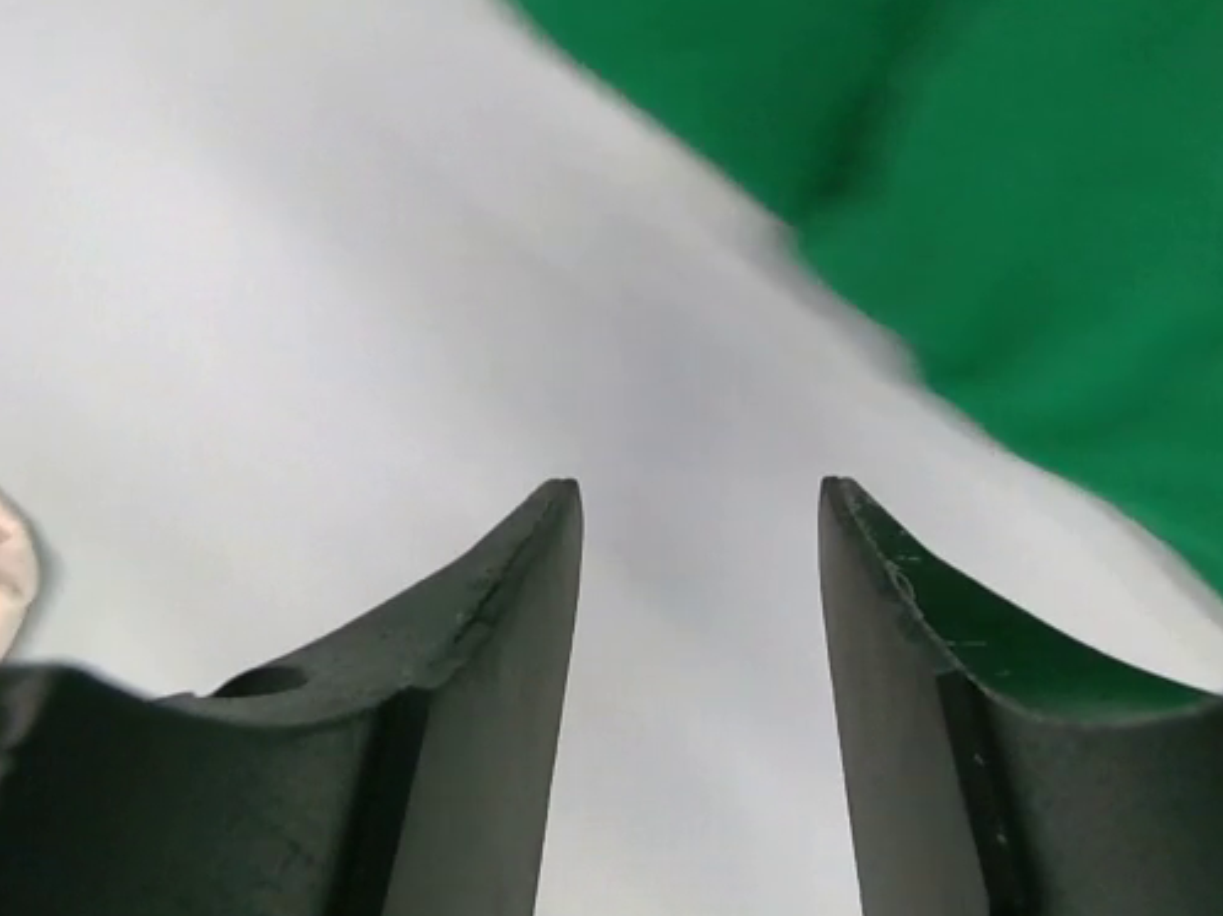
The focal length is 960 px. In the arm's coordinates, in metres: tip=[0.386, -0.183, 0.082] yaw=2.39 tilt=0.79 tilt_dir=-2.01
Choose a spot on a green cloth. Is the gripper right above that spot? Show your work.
Green cloth: at (1101, 82)
Going straight down, the gripper lands at: (794, 429)
Gap right in the image: about 0.060 m
Gap up in the image: about 0.070 m
Image right, in the arm's axes = (cos(yaw), sin(yaw)) = (cos(2.39), sin(2.39)) = (-0.731, 0.683)
Image up, in the arm's axes = (-sin(yaw), cos(yaw)) = (-0.683, -0.731)
Move = gap right * image right + gap up * image up = 0.060 * (-0.731, 0.683) + 0.070 * (-0.683, -0.731) = (-0.092, -0.010) m
New position = tip + move = (0.386, -0.183) + (-0.092, -0.010) = (0.294, -0.193) m
Distance to move = sqrt((-0.092)^2 + (-0.010)^2) = 0.093 m
Lined up (within 0.02 m)? 0.093 >= 0.02, so no
